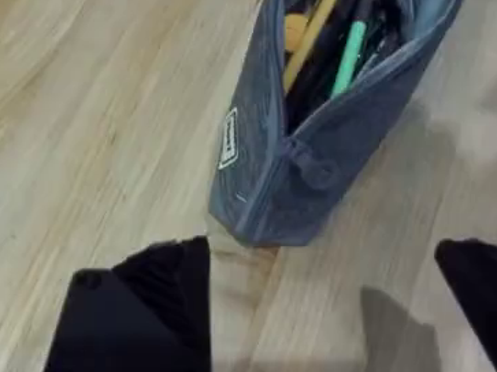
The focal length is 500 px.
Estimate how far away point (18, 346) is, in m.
0.329
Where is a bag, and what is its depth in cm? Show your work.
Pixel: (325, 141)
Endpoints: (249, 45), (391, 125)
Size in the image = √((391 - 249)² + (125 - 45)²) = 163 px
Real size ≈ 10.2 cm
Distance from the camera = focal length · real size / size in the image = 500 · 10.2 / 163 = 31.3 cm
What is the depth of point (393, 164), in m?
0.358
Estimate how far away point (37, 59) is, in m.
0.406
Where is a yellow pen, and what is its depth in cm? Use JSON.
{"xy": [311, 30], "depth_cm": 35.1}
